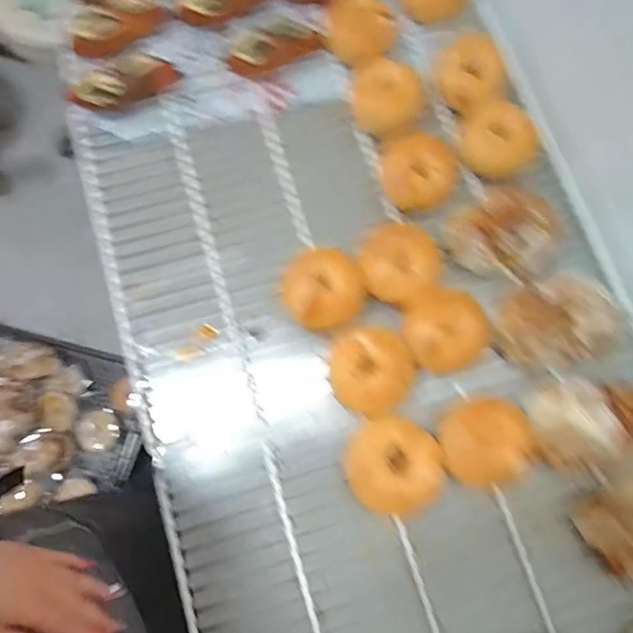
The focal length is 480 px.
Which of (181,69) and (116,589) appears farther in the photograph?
(181,69)

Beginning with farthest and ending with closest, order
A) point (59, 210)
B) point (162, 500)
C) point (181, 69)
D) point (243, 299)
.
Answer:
point (59, 210), point (181, 69), point (243, 299), point (162, 500)

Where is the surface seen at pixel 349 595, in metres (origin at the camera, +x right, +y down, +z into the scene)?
(0.035, 0.297, 0.509)

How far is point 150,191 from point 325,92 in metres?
0.279

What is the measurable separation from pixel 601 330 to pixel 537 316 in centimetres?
6.6

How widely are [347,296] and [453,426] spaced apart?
0.185 m

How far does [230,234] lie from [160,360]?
0.589 ft

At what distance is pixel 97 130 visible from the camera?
0.633 metres

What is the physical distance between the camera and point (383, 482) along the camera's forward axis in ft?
1.669

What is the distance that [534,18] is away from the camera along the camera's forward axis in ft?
3.250

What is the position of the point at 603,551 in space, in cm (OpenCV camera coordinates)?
(30.4, 24.9, 51.7)

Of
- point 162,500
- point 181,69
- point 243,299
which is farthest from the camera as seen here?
point 181,69

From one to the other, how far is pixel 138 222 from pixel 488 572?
573mm

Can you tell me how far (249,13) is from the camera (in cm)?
67.9

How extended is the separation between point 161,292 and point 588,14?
0.972m

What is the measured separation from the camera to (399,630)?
50.3cm

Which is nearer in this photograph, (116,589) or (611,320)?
(116,589)

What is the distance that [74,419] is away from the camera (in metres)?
1.178

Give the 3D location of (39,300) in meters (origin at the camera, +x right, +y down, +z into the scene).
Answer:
(-0.802, -0.046, 1.377)

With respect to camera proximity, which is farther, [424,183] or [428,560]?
[424,183]

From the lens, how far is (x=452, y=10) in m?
0.676

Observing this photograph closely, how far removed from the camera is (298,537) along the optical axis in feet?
1.701

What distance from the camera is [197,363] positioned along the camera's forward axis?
1.885 ft
